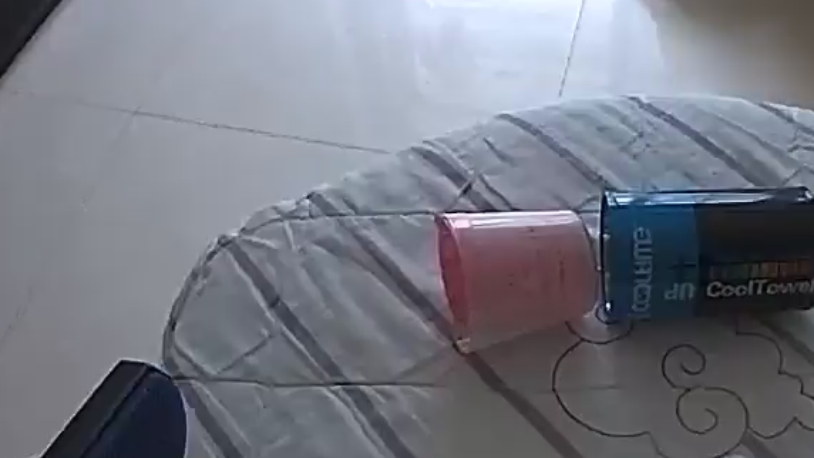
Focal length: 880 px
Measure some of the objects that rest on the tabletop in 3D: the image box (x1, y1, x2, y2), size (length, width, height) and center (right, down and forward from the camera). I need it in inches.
pink cup: [435, 211, 599, 353]; [2.9, 1.9, 2.5]; [2.1, 1.1, 16.8] in

